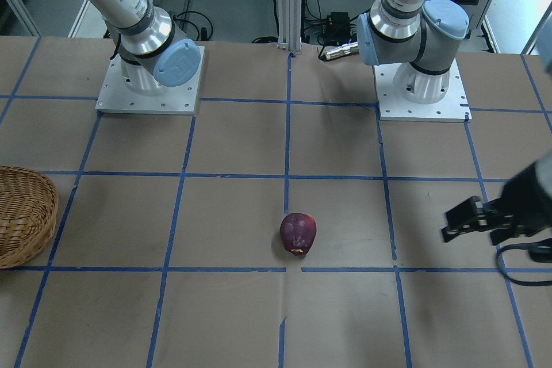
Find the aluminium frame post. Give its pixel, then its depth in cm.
(288, 11), 108.9 cm
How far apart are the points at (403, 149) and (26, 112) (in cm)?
98.1
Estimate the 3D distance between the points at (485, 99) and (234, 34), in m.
1.617
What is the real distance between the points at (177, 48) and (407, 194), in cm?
60.3
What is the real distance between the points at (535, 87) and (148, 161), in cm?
108.8
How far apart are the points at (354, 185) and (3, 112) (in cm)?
92.0
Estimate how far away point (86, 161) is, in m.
0.964
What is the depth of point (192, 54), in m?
0.884
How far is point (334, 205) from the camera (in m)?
0.941
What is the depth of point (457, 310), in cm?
82.7
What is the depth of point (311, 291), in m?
0.832
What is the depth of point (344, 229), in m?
0.906
